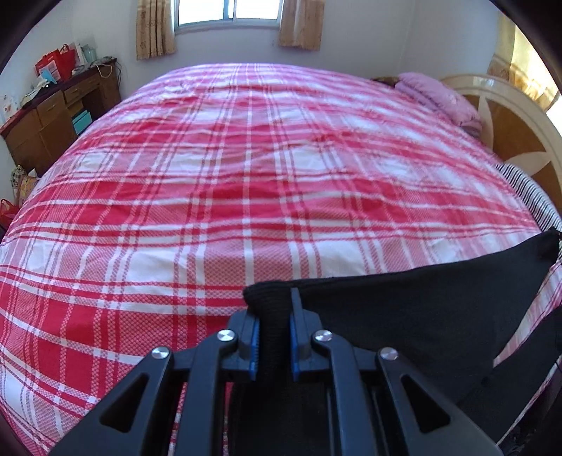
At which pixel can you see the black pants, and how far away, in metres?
[422, 309], 0.137 metres

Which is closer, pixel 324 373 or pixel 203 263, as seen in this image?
pixel 324 373

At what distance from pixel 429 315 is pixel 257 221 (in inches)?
6.63

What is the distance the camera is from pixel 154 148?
23.9 cm

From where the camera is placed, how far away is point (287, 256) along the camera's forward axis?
0.165 metres

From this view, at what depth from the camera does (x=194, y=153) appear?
0.785ft

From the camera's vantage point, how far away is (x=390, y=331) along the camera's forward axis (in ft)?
0.418

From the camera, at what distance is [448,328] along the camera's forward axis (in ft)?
0.410

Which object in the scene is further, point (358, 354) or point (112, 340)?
point (112, 340)

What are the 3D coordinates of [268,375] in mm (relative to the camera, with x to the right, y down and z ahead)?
(-3, 65, 87)

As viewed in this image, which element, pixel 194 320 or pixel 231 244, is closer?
pixel 194 320

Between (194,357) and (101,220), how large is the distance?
0.180m

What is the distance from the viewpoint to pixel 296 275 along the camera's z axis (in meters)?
0.157

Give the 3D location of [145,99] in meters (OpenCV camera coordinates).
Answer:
(-0.311, -0.337, 0.367)

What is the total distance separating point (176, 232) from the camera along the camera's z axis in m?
0.165

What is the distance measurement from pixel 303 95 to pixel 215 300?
0.506 m

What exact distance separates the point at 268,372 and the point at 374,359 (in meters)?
0.050

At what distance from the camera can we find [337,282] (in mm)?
144
